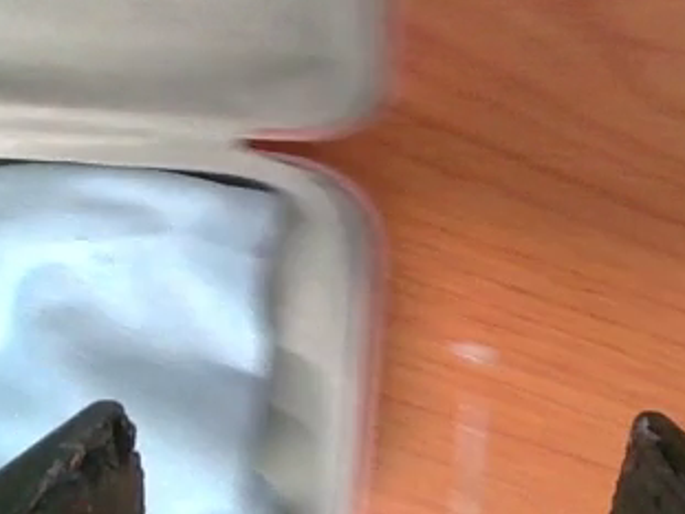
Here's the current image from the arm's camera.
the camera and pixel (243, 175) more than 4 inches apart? yes
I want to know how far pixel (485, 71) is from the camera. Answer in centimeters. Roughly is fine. 14 centimeters
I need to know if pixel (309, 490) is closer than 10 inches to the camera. yes
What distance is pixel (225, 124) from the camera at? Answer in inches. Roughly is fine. 6 inches
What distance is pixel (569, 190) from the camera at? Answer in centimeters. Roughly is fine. 15 centimeters
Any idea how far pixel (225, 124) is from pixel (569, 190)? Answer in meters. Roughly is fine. 0.06 meters
